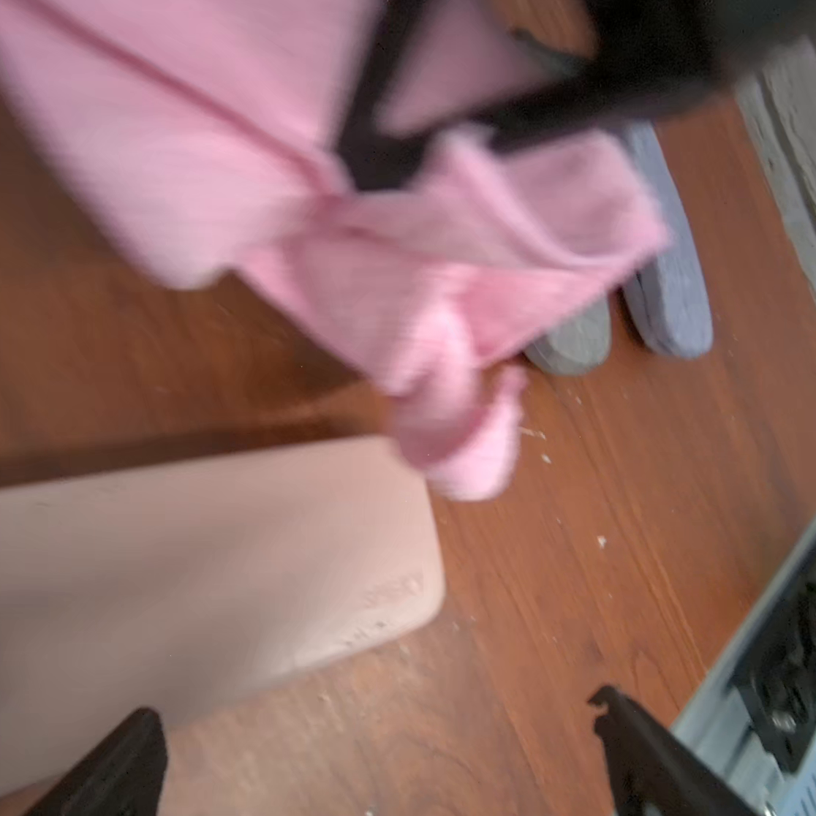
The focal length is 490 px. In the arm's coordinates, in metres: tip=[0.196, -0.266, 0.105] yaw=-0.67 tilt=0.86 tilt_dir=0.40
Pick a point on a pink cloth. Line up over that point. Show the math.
Pink cloth: pixel (381, 238)
Where the gripper would land: (283, 653)
Offset right in the picture: about -0.006 m (as if seen from straight overhead; perspective puts the point's pixel right of the landing spot)
Offset up in the picture: about 0.092 m
Picture right, in the arm's axes = (cos(yaw), sin(yaw)) = (cos(-0.67), sin(-0.67)) = (0.784, -0.621)
Picture up, in the arm's axes = (-sin(yaw), cos(yaw)) = (0.621, 0.784)
Move = offset right * picture right + offset up * picture up = -0.006 * (0.784, -0.621) + 0.092 * (0.621, 0.784) = (0.052, 0.076) m
Goal = tip + move = (0.196, -0.266) + (0.052, 0.076) = (0.248, -0.190) m
Length of the move = sqrt(0.052^2 + 0.076^2) = 0.092 m
Lined up before moving (within 0.02 m)? 0.092 >= 0.02, so no
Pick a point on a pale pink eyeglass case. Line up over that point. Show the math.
Pale pink eyeglass case: pixel (121, 617)
Where the gripper would land: (283, 653)
Offset right in the picture: about -0.046 m
Offset up in the picture: about 0.012 m
Picture right, in the arm's axes = (cos(yaw), sin(yaw)) = (cos(-0.67), sin(-0.67)) = (0.784, -0.621)
Picture up, in the arm's axes = (-sin(yaw), cos(yaw)) = (0.621, 0.784)
Move = offset right * picture right + offset up * picture up = -0.046 * (0.784, -0.621) + 0.012 * (0.621, 0.784) = (-0.029, 0.038) m
Goal = tip + move = (0.196, -0.266) + (-0.029, 0.038) = (0.167, -0.228) m
Length of the move = sqrt((-0.029)^2 + 0.038^2) = 0.048 m
Lined up before moving (within 0.02 m)? 0.048 >= 0.02, so no
